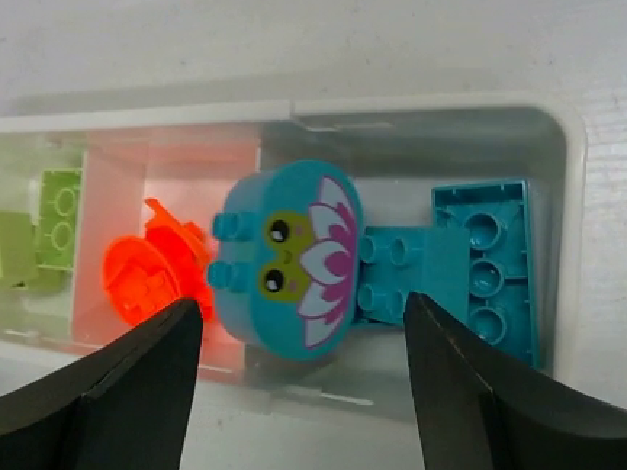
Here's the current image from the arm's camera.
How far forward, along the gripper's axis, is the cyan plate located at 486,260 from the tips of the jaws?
around 3 centimetres
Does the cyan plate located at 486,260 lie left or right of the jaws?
right
